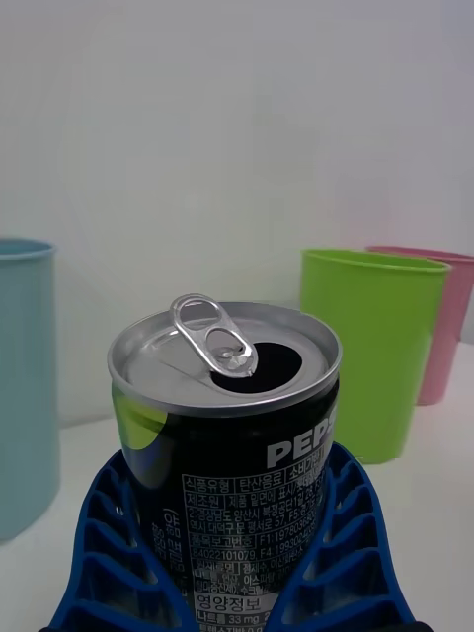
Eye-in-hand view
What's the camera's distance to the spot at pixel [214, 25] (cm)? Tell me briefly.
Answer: The spot at pixel [214, 25] has a depth from the camera of 43.9cm.
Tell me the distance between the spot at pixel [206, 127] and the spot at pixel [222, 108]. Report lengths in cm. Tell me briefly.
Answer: The distance of the spot at pixel [206, 127] from the spot at pixel [222, 108] is about 3.2cm.
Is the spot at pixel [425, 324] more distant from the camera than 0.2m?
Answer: Yes.
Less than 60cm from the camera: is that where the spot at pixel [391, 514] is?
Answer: Yes.
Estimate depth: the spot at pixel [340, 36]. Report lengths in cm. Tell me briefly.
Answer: The distance from the camera to the spot at pixel [340, 36] is 52.6cm.
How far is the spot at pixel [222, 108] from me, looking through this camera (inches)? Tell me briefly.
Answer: The range from the camera to the spot at pixel [222, 108] is 18.5in.
